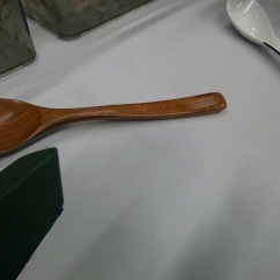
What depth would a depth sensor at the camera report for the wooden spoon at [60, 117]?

About 6.0 inches

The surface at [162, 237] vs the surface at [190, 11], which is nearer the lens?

The surface at [162, 237]

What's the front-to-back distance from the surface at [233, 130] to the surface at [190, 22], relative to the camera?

About 3.2 inches

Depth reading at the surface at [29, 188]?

About 2.8 inches

